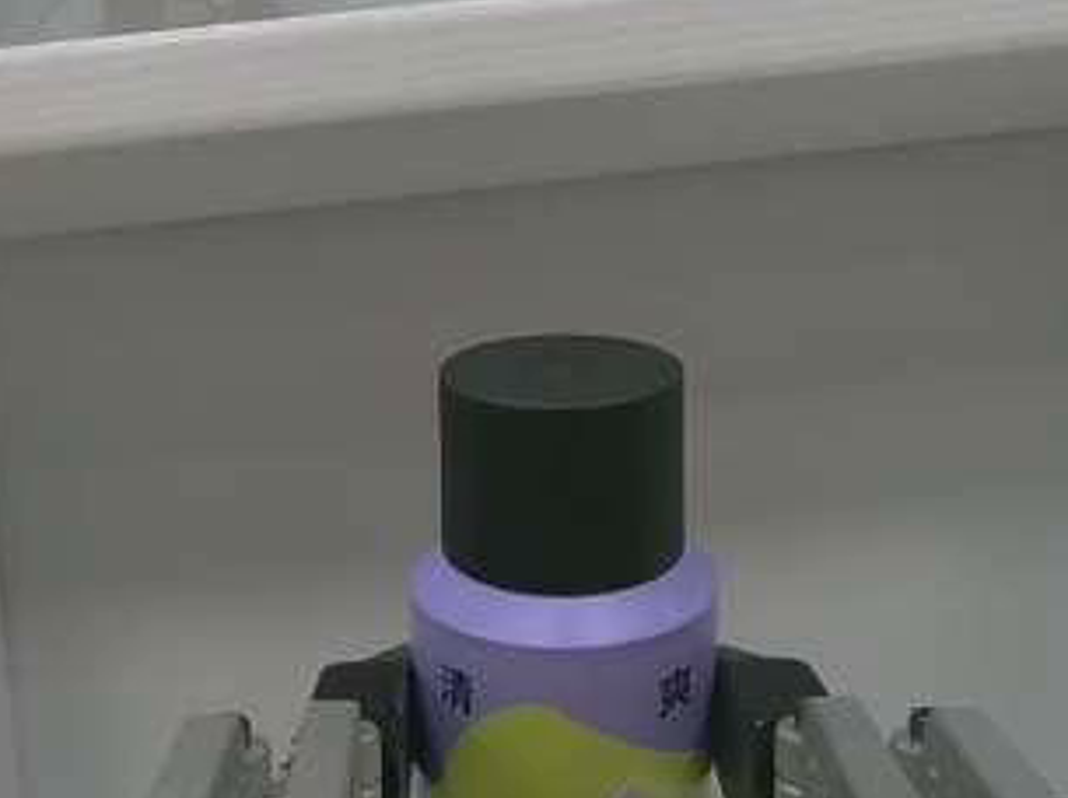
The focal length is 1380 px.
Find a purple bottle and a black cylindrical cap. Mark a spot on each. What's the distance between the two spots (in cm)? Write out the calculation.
Purple bottle: at (562, 603), depth ~ 18.1 cm
Black cylindrical cap: at (562, 425), depth ~ 17.5 cm
Offset across the image ~ 2.4 cm
Depth offset = 18.1 - 17.5 = 0.6 cm
Total distance = sqrt(offset across the image**2 + depth offset**2) = sqrt(2.4**2 + 0.6**2) = 2.5 cm
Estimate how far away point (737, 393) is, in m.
0.312
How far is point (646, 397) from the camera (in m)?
0.178
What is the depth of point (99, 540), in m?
0.306
